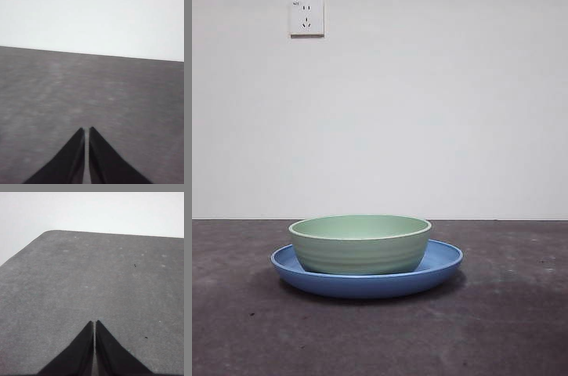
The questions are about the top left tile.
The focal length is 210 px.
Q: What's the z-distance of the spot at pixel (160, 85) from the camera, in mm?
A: 574 mm
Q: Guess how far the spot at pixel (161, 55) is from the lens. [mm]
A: 718 mm
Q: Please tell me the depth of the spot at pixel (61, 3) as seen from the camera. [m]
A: 0.694 m
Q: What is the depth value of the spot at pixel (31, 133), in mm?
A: 392 mm
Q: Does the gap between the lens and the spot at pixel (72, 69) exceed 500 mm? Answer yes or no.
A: yes
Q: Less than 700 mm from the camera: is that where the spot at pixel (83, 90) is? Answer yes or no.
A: yes
